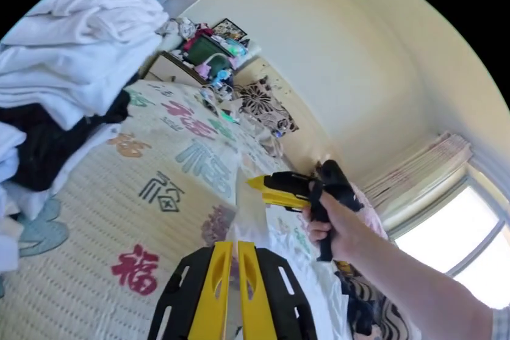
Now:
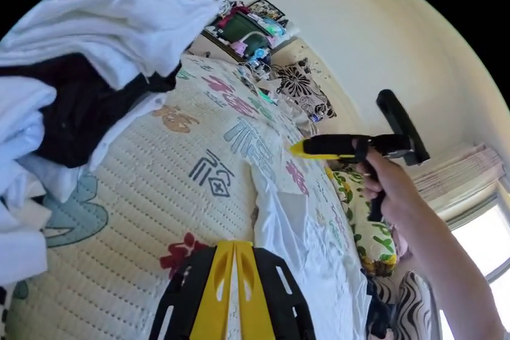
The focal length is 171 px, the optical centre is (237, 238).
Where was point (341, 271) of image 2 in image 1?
[311, 275]
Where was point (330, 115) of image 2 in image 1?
[292, 128]
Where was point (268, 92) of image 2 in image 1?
[230, 112]
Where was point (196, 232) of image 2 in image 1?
[145, 244]
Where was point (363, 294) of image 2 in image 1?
[339, 294]
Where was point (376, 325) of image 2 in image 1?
[360, 323]
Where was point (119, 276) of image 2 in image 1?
[77, 281]
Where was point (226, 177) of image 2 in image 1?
[175, 195]
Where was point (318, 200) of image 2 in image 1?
[280, 210]
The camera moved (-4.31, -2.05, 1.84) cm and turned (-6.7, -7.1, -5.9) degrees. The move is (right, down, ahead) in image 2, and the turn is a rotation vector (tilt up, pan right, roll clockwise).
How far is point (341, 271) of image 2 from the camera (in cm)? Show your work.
In image 1: (311, 275)
Lens distortion: too large to triangulate
Depth ≈ 50.6 cm
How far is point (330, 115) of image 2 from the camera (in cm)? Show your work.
In image 1: (292, 128)
Lens distortion: too large to triangulate
Depth ≈ 137.8 cm
